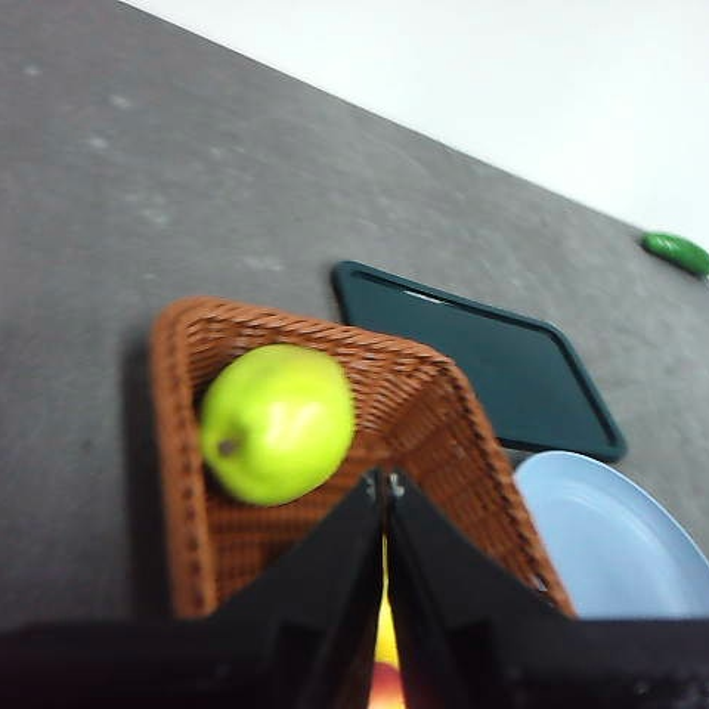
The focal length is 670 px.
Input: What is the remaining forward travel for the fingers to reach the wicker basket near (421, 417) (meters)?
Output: 0.262 meters.
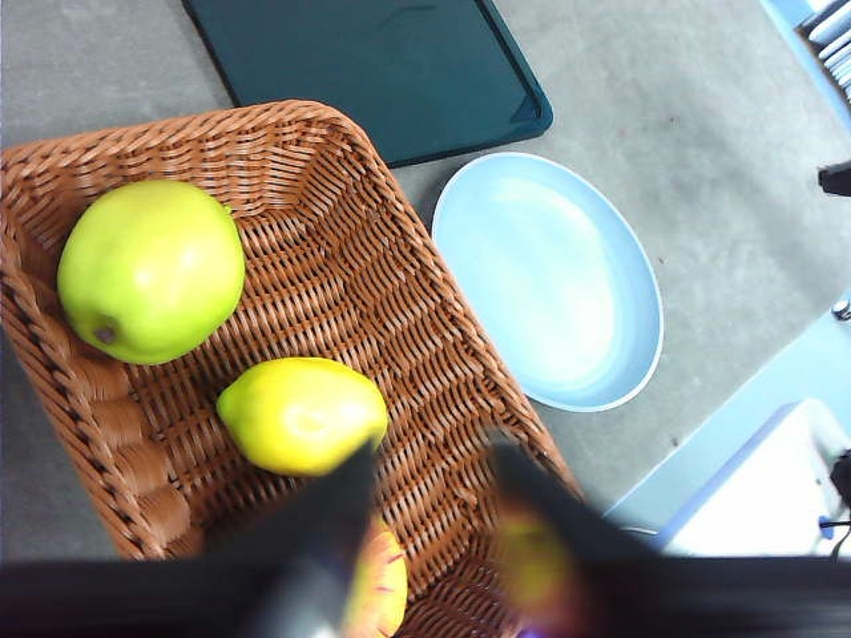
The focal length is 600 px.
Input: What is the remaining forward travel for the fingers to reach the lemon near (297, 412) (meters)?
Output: 0.117 meters.
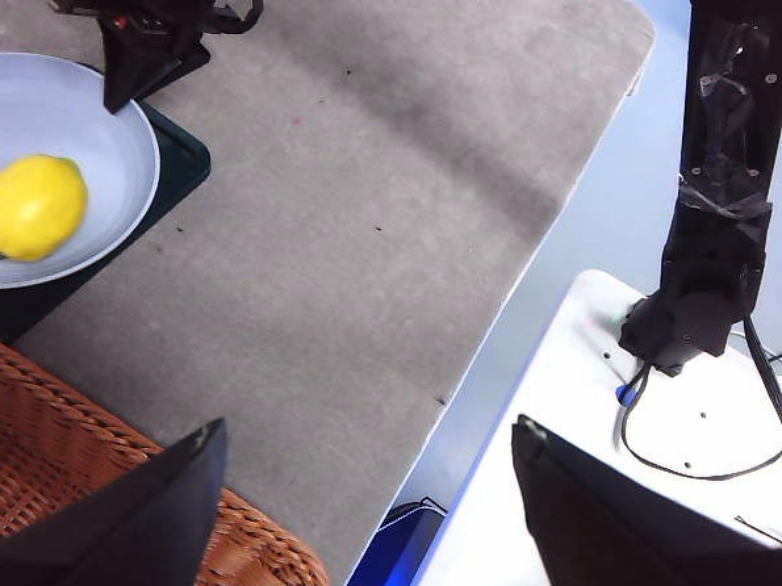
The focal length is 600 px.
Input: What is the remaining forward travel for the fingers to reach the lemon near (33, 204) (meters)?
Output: 0.303 meters.
